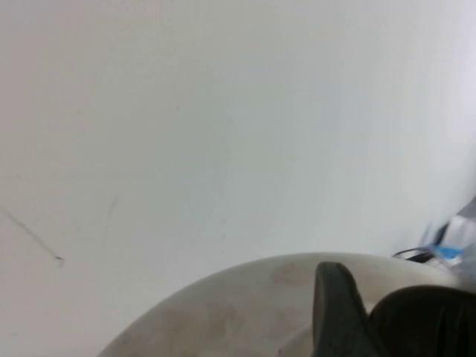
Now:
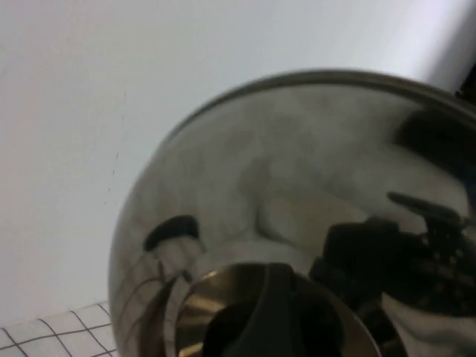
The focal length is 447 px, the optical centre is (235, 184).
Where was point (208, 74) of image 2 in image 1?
[286, 128]
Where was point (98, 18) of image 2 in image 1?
[180, 126]
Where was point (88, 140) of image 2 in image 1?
[197, 219]
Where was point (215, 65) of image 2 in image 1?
[290, 119]
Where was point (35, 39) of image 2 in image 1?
[137, 160]
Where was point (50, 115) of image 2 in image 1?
[162, 211]
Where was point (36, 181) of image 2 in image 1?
[164, 263]
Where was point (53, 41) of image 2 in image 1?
[151, 156]
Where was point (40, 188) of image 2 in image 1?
[169, 268]
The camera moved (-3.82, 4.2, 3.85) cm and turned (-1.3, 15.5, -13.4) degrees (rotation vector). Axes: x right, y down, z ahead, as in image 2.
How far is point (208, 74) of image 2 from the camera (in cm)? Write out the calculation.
Same point in image 1: (286, 128)
Lens distortion: small
With the camera's turn undone = (286, 128) rotated by (1.3, -15.5, 13.4) degrees = (178, 117)
Parallax in y = 117 - 74 = 43 px
Pixels from centre = 117 - 184 = -67 px
Depth = (focal length * move down - pixels from centre * move ahead) / parallax = (447 * 4.2 - (-67) * 3.85) / 43 = (1877.4 - (-257.95)) / 43 = 2135.35 / 43 = 49.7 cm
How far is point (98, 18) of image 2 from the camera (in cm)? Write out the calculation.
Same point in image 1: (180, 126)
Lens distortion: small
With the camera's turn undone = (180, 126) rotated by (1.3, -15.5, 13.4) degrees = (68, 84)
Parallax in y = 84 - 18 = 66 px
Pixels from centre = 84 - 184 = -100 px
Depth = (focal length * move down - pixels from centre * move ahead) / parallax = (447 * 4.2 - (-100) * 3.85) / 66 = (1877.4 - (-385)) / 66 = 2262.4 / 66 = 34.3 cm
